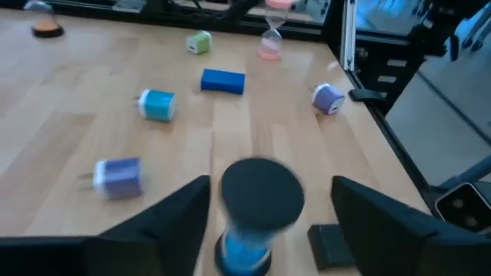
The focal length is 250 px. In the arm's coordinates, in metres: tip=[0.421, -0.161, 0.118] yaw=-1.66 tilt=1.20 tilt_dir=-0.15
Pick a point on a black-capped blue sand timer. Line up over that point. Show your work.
Black-capped blue sand timer: at (259, 206)
Spot straight below the gripper: (262, 207)
Gap right in the picture ≈ -0.001 m
Gap up in the picture ≈ 0.000 m
Picture right, in the arm's axes = (cos(yaw), sin(yaw)) = (cos(-1.66), sin(-1.66)) = (-0.089, -0.996)
Picture up, in the arm's axes = (-sin(yaw), cos(yaw)) = (0.996, -0.089)
Move = gap right × picture right + gap up × picture up = -0.001 × (-0.089, -0.996) + 0.000 × (0.996, -0.089) = (0.000, 0.001) m
Goal = tip + move = (0.421, -0.161) + (0.000, 0.001) = (0.421, -0.160) m
Length of the move = √(0.000² + 0.001²) = 0.001 m
Lined up to begin with (within 0.02 m)? 0.001 < 0.02, so yes
